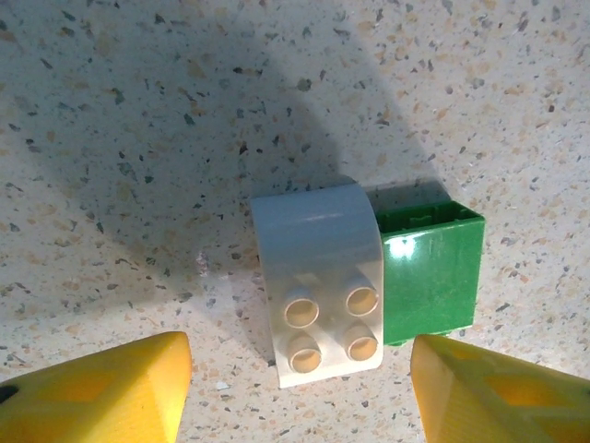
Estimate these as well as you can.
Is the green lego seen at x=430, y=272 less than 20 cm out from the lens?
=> Yes.
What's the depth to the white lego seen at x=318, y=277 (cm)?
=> 9.2 cm.
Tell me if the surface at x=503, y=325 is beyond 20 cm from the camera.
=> No.
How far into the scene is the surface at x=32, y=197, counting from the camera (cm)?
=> 9.1 cm.
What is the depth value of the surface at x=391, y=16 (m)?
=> 0.090 m.
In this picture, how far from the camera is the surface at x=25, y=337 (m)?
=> 0.104 m.
